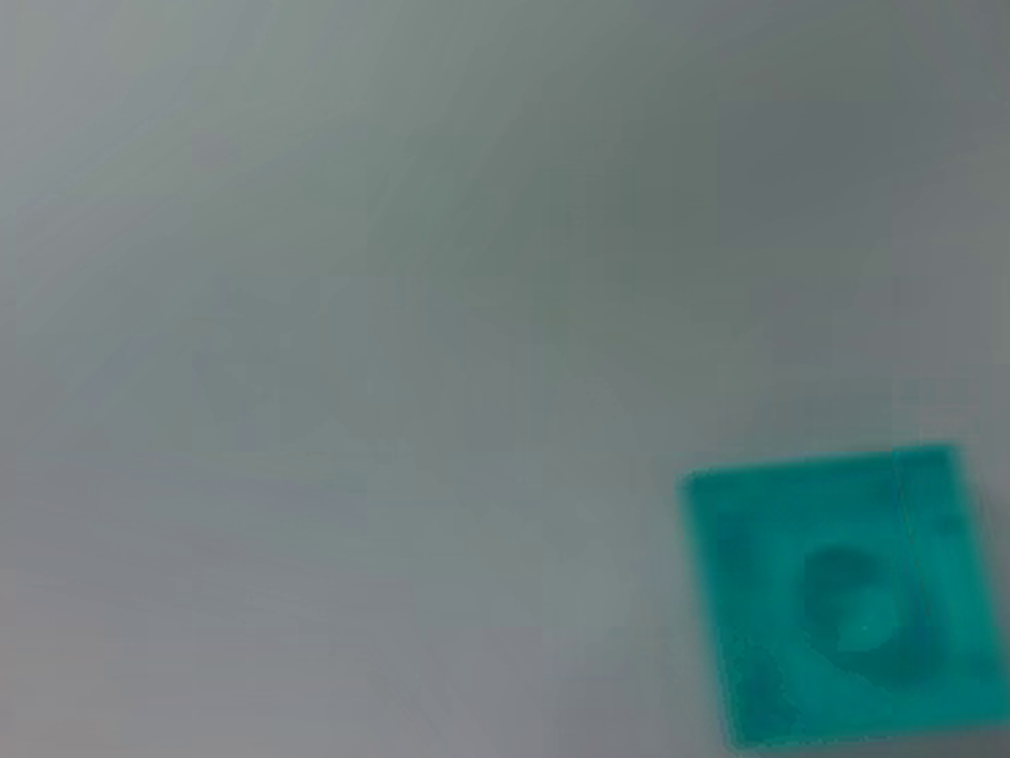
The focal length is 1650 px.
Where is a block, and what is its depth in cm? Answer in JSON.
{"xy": [838, 567], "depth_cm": 20.1}
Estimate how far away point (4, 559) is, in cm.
21.2
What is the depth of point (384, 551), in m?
0.21
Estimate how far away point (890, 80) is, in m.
0.22
